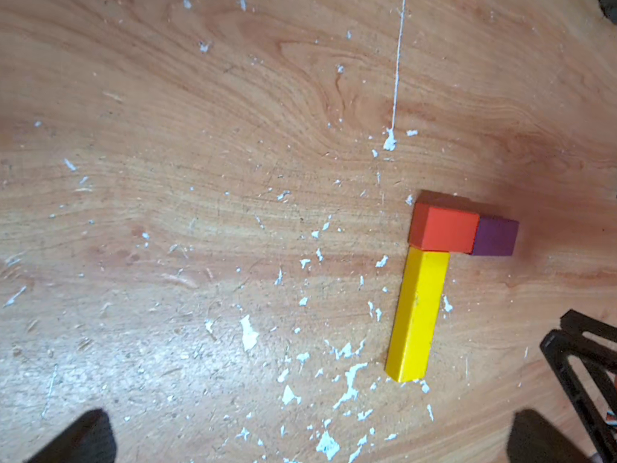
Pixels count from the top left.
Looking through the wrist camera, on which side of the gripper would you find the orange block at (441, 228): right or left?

right

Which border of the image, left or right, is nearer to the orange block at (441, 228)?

right

